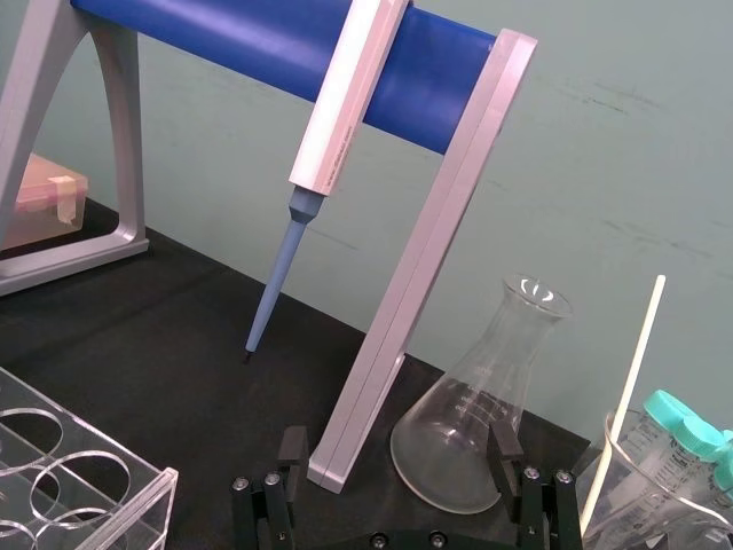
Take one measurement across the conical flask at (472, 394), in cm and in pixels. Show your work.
True size ~ 15.5 cm
Edge pixels: (430, 502), (519, 275)
Size in pixels = sqrt((519 - 430)**2 + (502 - 275)**2) = 244 px
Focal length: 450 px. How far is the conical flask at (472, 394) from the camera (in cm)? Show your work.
Depth = focal length * true size / size in pixels = 450 * 15.5 / 244 = 28.6 cm
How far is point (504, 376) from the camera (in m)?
0.269
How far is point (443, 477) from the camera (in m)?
0.282
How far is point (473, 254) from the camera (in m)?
0.653
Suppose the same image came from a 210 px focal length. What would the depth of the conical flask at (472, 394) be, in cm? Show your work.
Depth = focal length * true size / size in pixels = 210 * 15.5 / 244 = 13.3 cm
